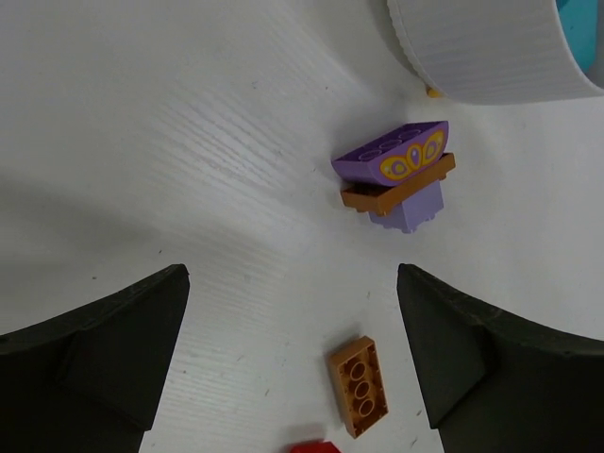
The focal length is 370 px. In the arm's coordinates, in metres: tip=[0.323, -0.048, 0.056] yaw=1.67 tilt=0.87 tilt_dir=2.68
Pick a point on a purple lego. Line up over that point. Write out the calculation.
Purple lego: pixel (420, 208)
Spot straight below the gripper: (242, 249)
Error right in the picture ~ 0.095 m
Error up in the picture ~ 0.018 m
Picture right, in the arm's axes = (cos(yaw), sin(yaw)) = (cos(1.67), sin(1.67)) = (-0.099, 0.995)
Picture up, in the arm's axes = (-sin(yaw), cos(yaw)) = (-0.995, -0.099)
Move = error right * picture right + error up * picture up = 0.095 * (-0.099, 0.995) + 0.018 * (-0.995, -0.099) = (-0.027, 0.093) m
Goal = tip + move = (0.323, -0.048) + (-0.027, 0.093) = (0.296, 0.045) m
Distance to move = sqrt((-0.027)**2 + 0.093**2) = 0.097 m
Lined up before moving (within 0.02 m)? 0.097 >= 0.02, so no
